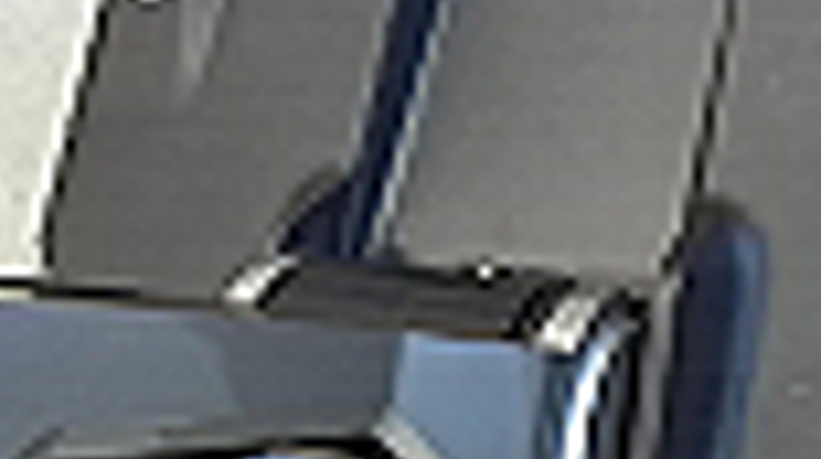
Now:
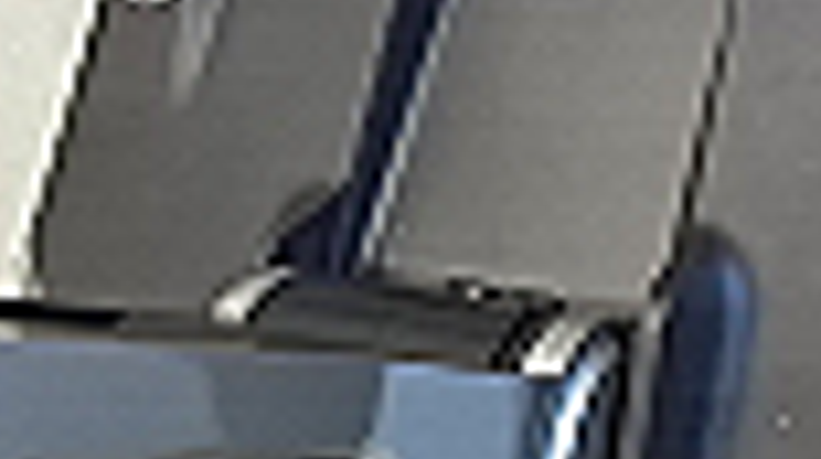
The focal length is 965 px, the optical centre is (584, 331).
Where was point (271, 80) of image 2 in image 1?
[276, 68]
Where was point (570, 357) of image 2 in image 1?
[581, 335]
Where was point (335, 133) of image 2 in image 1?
[345, 113]
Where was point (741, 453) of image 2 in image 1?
[757, 424]
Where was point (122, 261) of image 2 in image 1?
[132, 254]
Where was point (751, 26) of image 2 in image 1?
out of view
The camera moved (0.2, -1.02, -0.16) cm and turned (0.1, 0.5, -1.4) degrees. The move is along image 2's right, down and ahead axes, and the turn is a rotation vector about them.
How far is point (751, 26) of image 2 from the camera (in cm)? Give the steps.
Match in image 1: out of view, so can't triangulate
Depth ≈ 44.1 cm
